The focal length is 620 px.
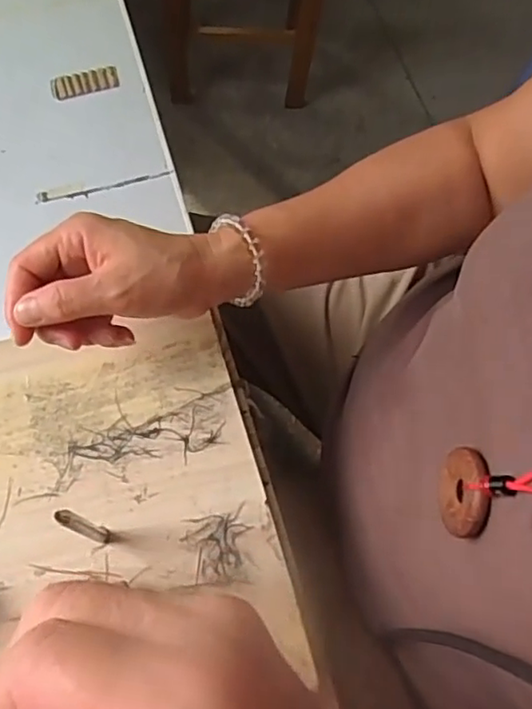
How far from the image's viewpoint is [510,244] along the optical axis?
0.891 ft

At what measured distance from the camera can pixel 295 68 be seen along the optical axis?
1.31 meters

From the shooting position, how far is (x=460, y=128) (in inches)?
15.83

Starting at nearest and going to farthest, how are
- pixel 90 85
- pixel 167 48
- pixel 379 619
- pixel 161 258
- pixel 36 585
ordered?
pixel 161 258
pixel 36 585
pixel 379 619
pixel 90 85
pixel 167 48

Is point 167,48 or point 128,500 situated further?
point 167,48

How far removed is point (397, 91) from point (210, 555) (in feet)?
4.22

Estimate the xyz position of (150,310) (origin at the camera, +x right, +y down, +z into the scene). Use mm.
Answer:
(-63, -25, 333)

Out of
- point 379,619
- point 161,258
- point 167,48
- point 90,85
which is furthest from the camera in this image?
point 167,48

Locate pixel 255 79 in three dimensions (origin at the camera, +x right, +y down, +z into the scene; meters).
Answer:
(-0.024, -0.631, 1.346)

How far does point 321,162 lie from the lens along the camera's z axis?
4.428 feet

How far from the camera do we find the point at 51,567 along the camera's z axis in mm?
380

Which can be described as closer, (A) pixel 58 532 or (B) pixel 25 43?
(A) pixel 58 532

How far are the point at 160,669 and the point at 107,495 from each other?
28.1cm

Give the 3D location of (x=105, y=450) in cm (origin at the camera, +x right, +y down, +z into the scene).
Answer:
(-10.3, 6.0, 40.0)

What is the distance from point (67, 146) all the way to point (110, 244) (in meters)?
0.20

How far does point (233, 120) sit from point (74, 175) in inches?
39.26

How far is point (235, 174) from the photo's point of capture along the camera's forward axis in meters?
1.32

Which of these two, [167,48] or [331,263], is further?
[167,48]

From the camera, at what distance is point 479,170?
1.271 ft

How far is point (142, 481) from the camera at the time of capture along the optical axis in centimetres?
39.7

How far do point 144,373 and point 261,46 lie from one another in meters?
1.05

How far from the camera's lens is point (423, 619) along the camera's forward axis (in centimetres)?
34.6

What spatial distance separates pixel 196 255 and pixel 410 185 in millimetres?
148
